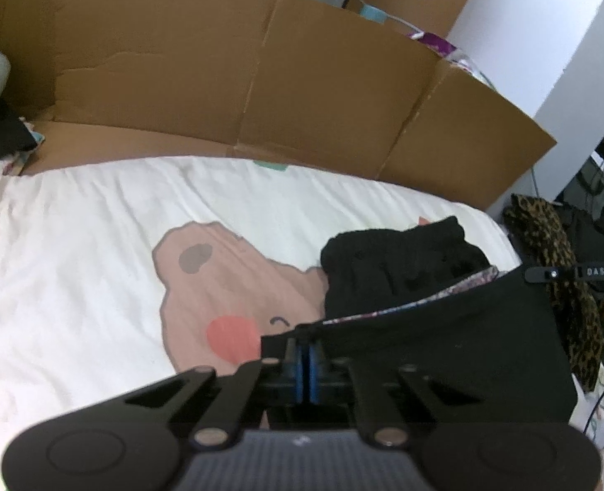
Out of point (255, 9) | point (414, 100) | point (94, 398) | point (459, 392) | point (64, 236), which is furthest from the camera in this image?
point (414, 100)

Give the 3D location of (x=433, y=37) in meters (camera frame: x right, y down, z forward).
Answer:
(0.186, -0.303, 0.333)

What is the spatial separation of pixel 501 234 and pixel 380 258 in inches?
11.90

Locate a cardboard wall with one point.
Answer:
(263, 85)

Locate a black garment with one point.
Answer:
(449, 334)

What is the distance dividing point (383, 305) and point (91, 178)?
0.307 metres

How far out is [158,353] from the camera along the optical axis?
18.2 cm

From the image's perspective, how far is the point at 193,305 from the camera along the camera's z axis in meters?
0.214

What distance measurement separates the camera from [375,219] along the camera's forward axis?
13.98 inches

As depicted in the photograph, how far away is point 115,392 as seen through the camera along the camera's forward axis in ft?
0.504

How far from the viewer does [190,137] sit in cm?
40.3

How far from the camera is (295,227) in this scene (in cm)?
30.4

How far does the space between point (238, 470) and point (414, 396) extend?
4.8 centimetres

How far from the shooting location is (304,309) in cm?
24.3

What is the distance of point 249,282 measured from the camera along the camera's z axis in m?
0.244

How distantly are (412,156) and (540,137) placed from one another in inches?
8.15

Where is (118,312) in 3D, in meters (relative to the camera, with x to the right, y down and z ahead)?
(-0.134, 0.047, 0.189)

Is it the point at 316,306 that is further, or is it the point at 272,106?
the point at 272,106

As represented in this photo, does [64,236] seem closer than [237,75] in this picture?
Yes

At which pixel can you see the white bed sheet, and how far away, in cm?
(76, 272), 19.4 cm
